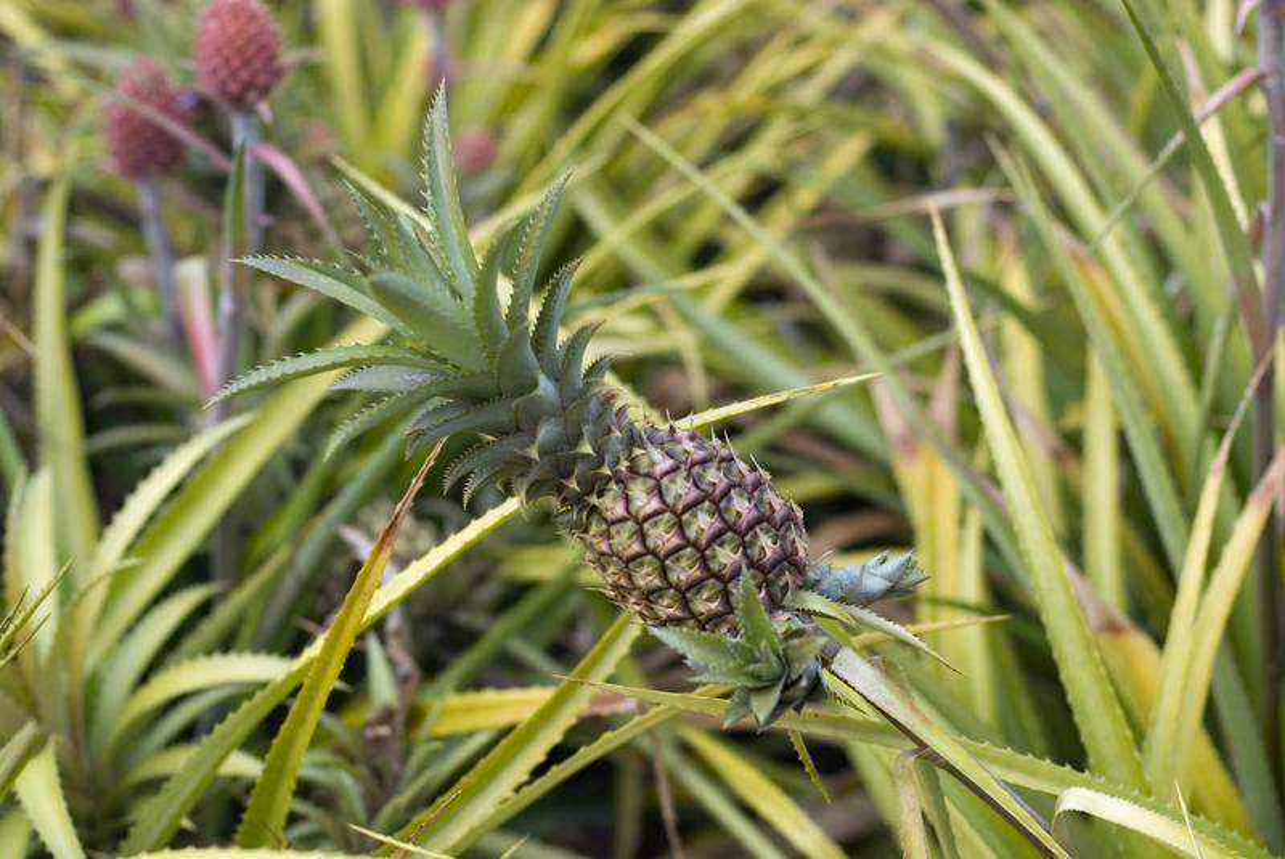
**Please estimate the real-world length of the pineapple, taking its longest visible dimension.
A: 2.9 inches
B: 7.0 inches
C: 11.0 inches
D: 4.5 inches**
C

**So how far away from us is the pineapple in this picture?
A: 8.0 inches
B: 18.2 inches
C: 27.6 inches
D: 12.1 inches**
C

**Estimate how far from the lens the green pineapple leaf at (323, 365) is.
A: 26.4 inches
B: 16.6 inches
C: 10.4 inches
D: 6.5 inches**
A

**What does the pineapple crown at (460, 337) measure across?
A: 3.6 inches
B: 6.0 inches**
B

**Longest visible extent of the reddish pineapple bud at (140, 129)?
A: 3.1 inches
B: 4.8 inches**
A

